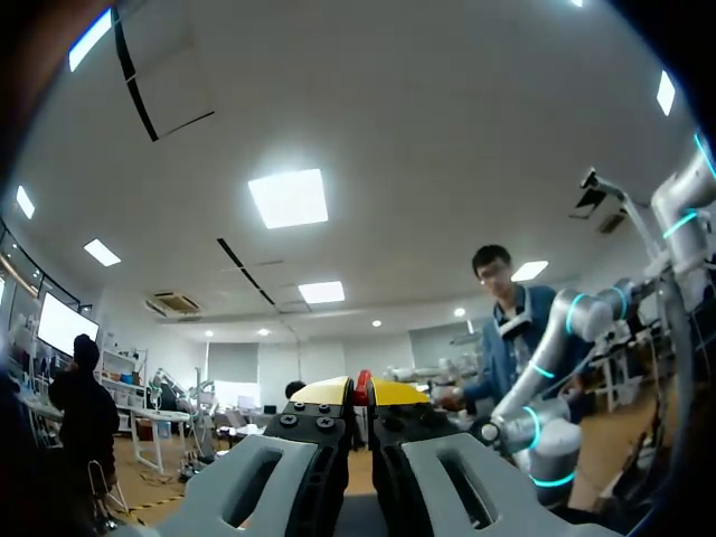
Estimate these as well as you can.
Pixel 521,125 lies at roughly 1.27 m from the camera.
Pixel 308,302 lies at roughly 3.61 m from the camera.
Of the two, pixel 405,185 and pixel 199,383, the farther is pixel 199,383.
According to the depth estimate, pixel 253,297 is 3.33 m from the camera.
